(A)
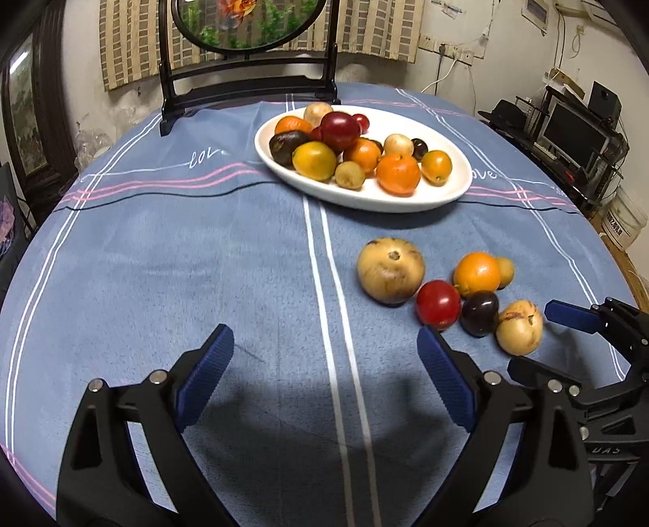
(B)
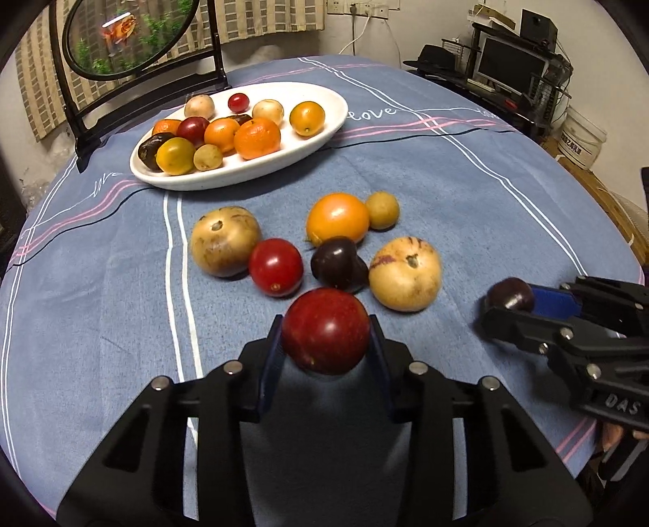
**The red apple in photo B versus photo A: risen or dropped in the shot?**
dropped

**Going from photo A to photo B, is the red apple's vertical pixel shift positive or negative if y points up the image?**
negative

